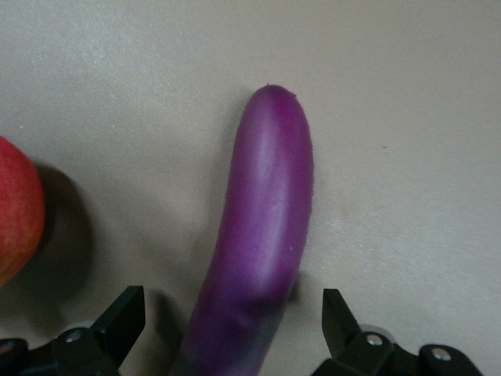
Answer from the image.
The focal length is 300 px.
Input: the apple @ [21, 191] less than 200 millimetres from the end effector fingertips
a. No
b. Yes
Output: b. Yes
